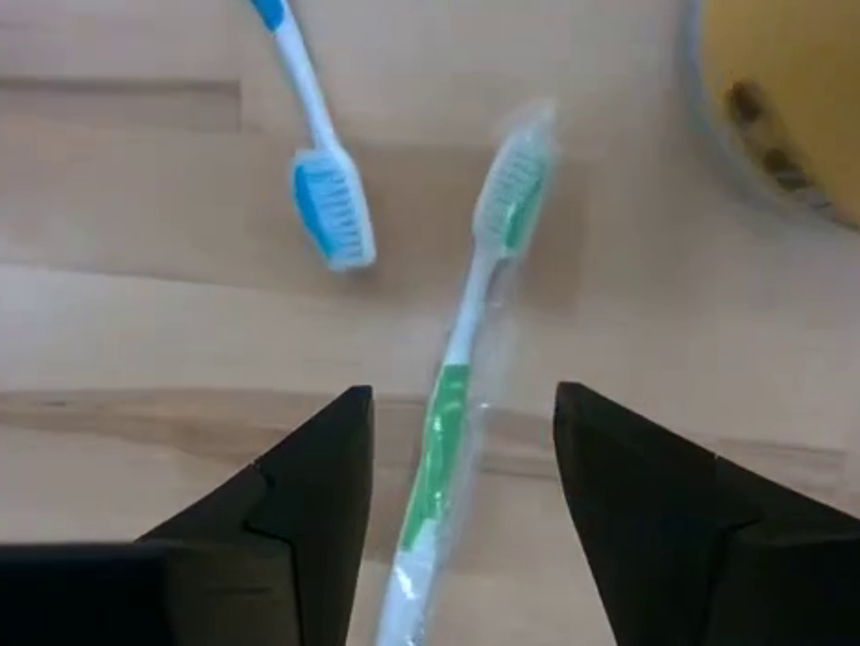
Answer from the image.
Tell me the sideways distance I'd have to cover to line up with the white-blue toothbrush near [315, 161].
Left by 3.7 cm
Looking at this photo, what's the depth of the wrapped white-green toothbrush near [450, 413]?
About 18.2 cm
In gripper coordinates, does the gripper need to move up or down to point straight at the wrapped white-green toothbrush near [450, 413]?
Down
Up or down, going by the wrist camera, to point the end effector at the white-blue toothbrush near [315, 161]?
Up
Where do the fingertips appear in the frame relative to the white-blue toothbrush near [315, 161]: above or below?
Below
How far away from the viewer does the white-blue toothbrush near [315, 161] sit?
About 15.6 cm
